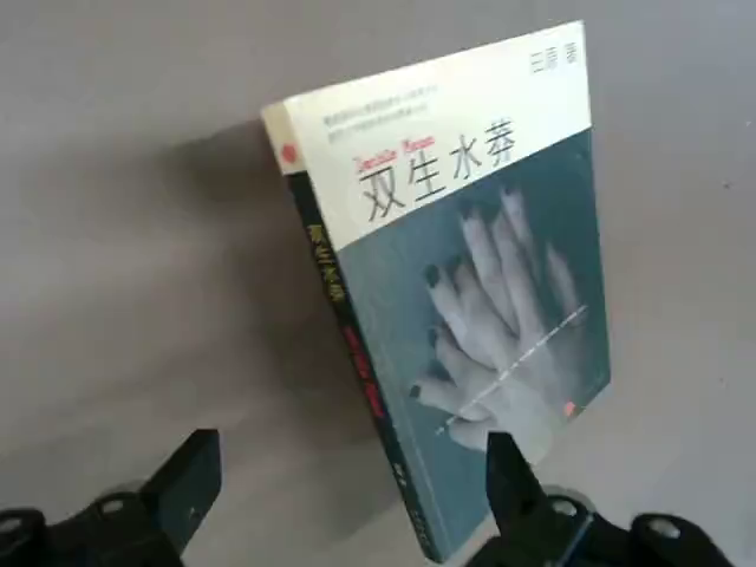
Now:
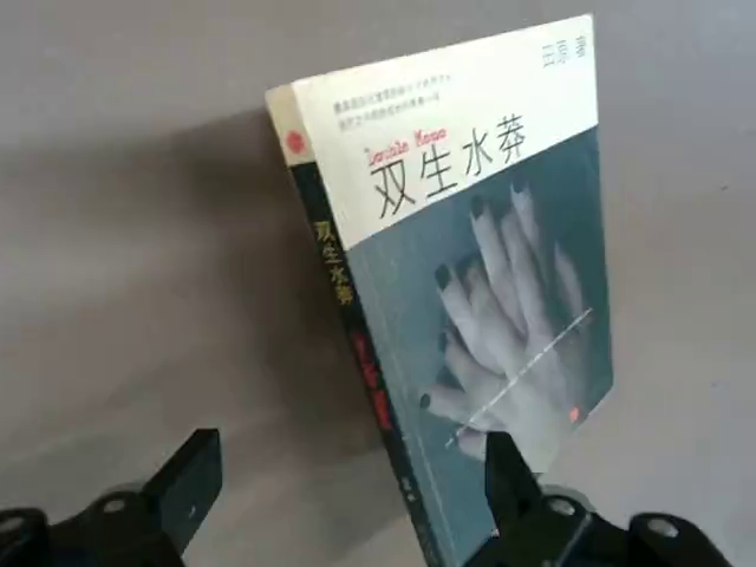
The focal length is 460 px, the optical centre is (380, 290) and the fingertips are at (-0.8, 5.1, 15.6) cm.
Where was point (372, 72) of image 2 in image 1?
[360, 87]
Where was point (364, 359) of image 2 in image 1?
[356, 352]
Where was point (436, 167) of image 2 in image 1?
[424, 172]
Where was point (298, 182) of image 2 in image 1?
[292, 189]
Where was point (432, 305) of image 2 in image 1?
[422, 302]
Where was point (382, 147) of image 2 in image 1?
[370, 155]
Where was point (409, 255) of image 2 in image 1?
[398, 255]
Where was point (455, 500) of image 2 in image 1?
[445, 485]
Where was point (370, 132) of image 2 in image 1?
[359, 142]
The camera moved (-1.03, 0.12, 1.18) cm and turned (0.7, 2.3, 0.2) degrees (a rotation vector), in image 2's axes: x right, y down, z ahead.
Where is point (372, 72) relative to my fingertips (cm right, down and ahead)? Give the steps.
In image 1: (360, 87)
Lens distortion: small
Corrected for the turn = (360, 87) rotated by (-0.7, -2.3, -0.2) degrees = (341, 93)
Shift in x = 341 − 372 = -31 px
Pixels from centre = 341 − 380 = -39 px
Depth = (focal length × move right − pixels from centre × move ahead) / shift = (460 × (-1.03) − (-39) × 1.18) / (-31) = (-473.8 − (-46.02)) / (-31) = -427.78 / (-31) = 13.8 cm
Right of the camera = (x − centre x) × depth / focal length = (372 − 380) × 13.8 / 460 = -0.2 cm
Down from the camera = (y − centre y) × depth / focal length = (72 − 290) × 13.8 / 460 = -6.5 cm
Offset = (right, down, depth) − fingertips = (-0.2, -6.5, 13.8) − (-0.8, 5.1, 15.6) = (0.6, -11.6, -1.8) cm
Between the fingers? no
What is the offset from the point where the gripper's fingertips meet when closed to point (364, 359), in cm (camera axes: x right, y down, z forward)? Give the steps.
In image 1: (356, 352)
Lens distortion: small
Corrected for the turn = (356, 352) rotated by (-0.7, -2.3, -0.2) degrees = (338, 358)
Shift in x = 338 − 364 = -26 px
Pixels from centre = 338 − 380 = -42 px
Depth = (focal length × move right − pixels from centre × move ahead) / shift = (460 × (-1.03) − (-42) × 1.18) / (-26) = (-473.8 − (-49.56)) / (-26) = -424.24 / (-26) = 16.3 cm
Right of the camera = (x − centre x) × depth / focal length = (364 − 380) × 16.3 / 460 = -0.6 cm
Down from the camera = (y − centre y) × depth / focal length = (359 − 290) × 16.3 / 460 = 2.4 cm
Offset = (right, down, depth) − fingertips = (-0.6, 2.4, 16.3) − (-0.8, 5.1, 15.6) = (0.2, -2.7, 0.7) cm
Between the fingers? no
